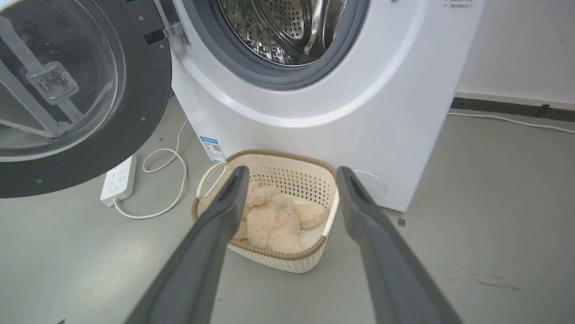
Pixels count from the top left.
From where the picture was taken, the spot at pixel (309, 19) is about 68cm away.
The nearer to the camera, of the spot at pixel (362, 74) and the white power strip @ (119, 180), is the spot at pixel (362, 74).
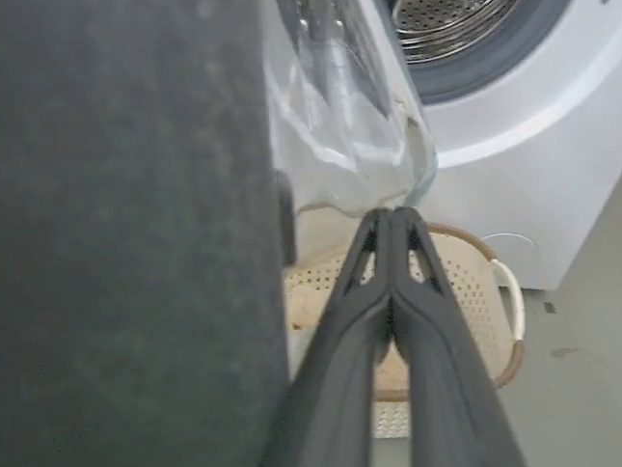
From where the picture was taken, the spot at pixel (612, 218) is about 86cm away.
The nearer to the camera, of the spot at pixel (504, 70) and the spot at pixel (554, 392), is the spot at pixel (504, 70).
